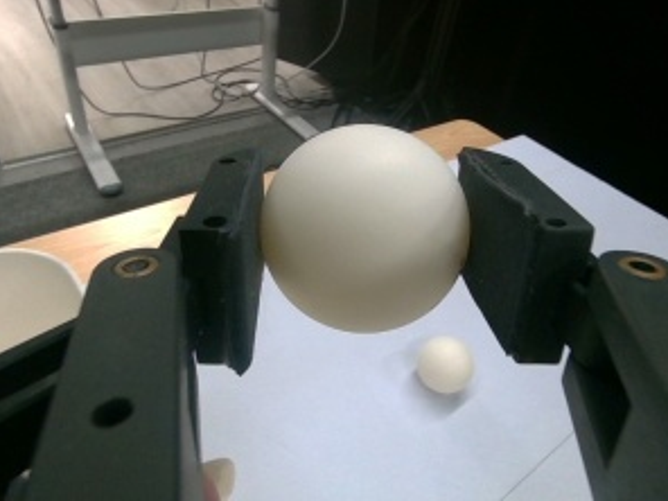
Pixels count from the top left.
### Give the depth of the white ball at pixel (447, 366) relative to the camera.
roughly 33.7cm

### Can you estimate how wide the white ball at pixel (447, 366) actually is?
roughly 3.7cm

